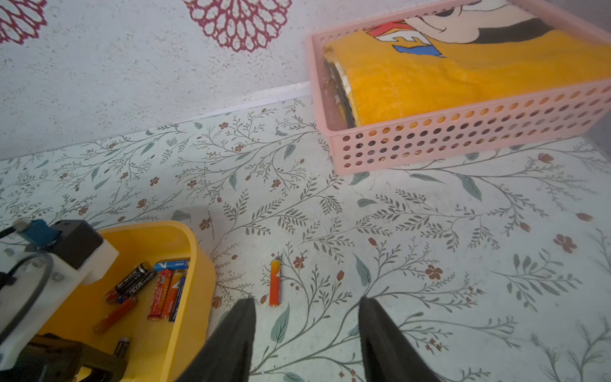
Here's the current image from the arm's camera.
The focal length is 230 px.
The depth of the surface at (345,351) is 21.1 centimeters.
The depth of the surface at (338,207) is 29.1 centimeters.
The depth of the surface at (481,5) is 34.6 centimeters.
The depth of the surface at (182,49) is 40.1 centimeters.
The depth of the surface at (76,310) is 25.1 centimeters.
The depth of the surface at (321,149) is 35.2 centimeters.
